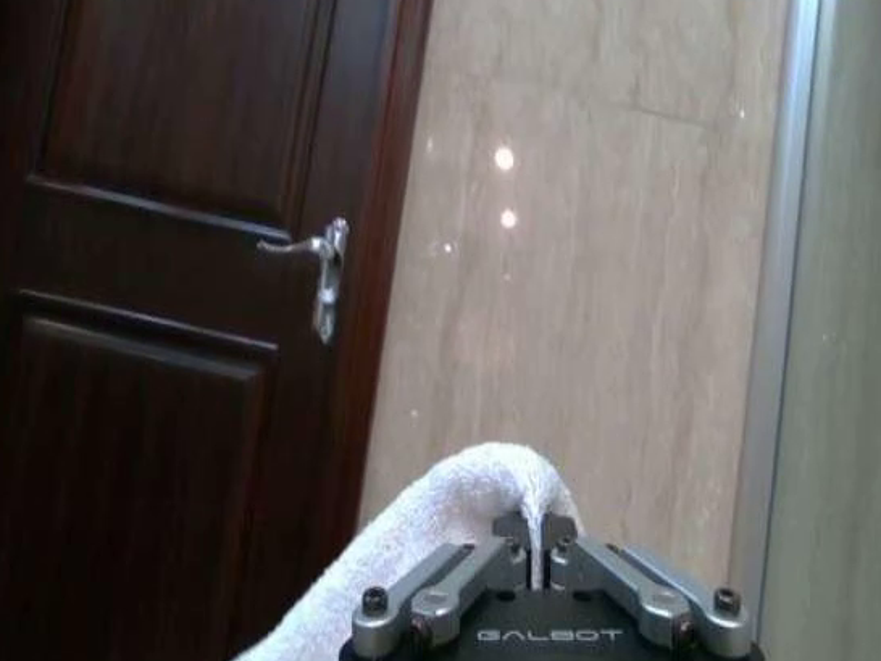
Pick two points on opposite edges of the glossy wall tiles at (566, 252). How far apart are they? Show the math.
True size ≈ 53.6 cm
Endpoints: (400, 234), (757, 274)
Size in pixels = √((757 − 400)² + (274 − 234)²) = 359 px
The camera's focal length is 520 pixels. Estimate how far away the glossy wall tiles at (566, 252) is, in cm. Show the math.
Distance = focal length × true size ÷ size in pixels = 520 × 53.6 ÷ 359 = 77.6 cm
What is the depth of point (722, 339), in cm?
77.5
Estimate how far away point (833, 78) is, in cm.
75.1
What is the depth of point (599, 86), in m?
0.789
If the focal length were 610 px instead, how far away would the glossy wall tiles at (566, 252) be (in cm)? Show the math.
Distance = focal length × true size ÷ size in pixels = 610 × 53.6 ÷ 359 = 91.1 cm
